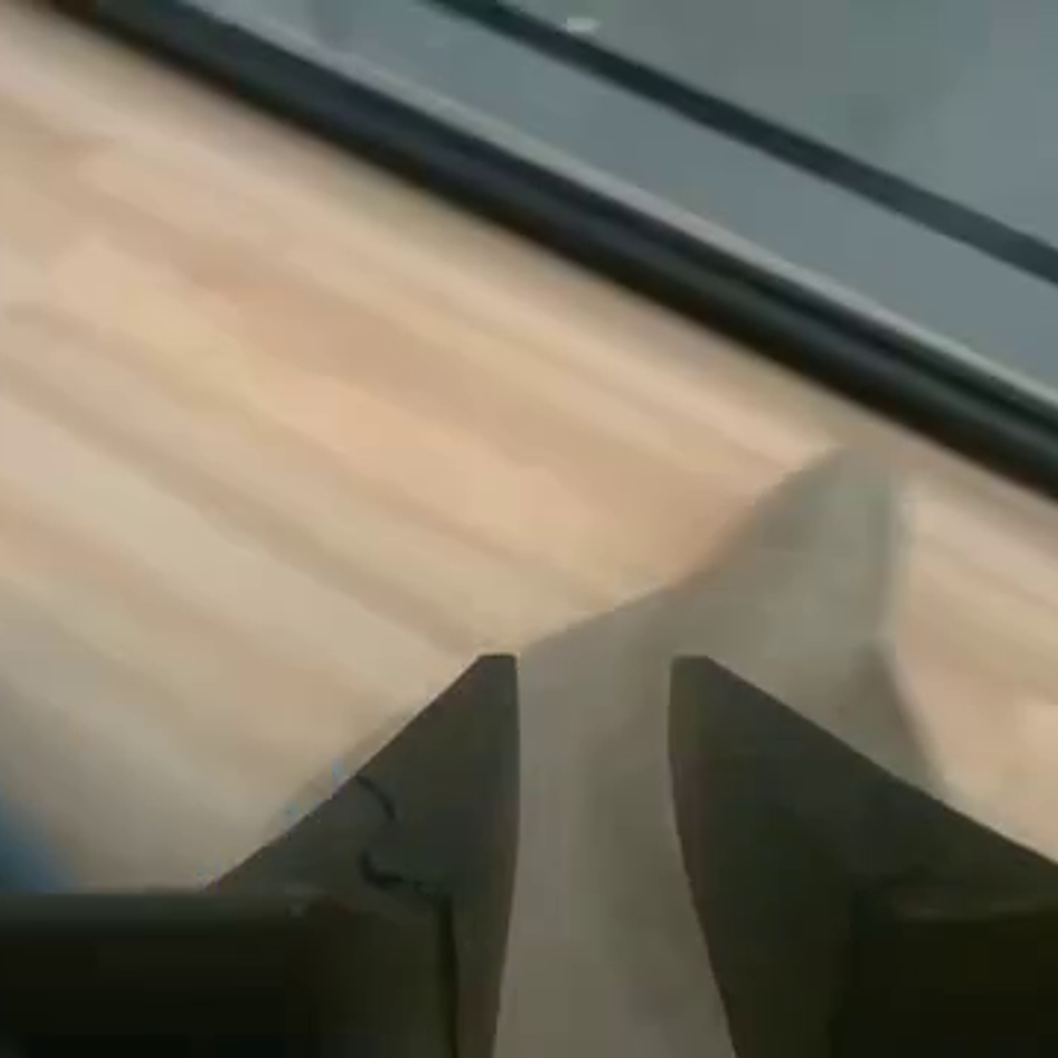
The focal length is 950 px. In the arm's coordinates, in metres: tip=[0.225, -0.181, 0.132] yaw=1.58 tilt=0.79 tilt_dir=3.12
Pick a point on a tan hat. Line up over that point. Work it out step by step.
Tan hat: pixel (756, 630)
Going straight down, the gripper lands at: (528, 856)
Error right in the image ~ 0.067 m
Error up in the image ~ 0.063 m
Image right, in the arm's axes = (cos(yaw), sin(yaw)) = (cos(1.58), sin(1.58)) = (-0.009, 1.000)
Image up, in the arm's axes = (-sin(yaw), cos(yaw)) = (-1.000, -0.009)
Move = error right * image right + error up * image up = 0.067 * (-0.009, 1.000) + 0.063 * (-1.000, -0.009) = (-0.064, 0.066) m
Goal = tip + move = (0.225, -0.181) + (-0.064, 0.066) = (0.161, -0.115) m
Distance to move = sqrt((-0.064)**2 + 0.066**2) = 0.092 m
Already lined up (within 0.02 m)? 0.092 >= 0.02, so no
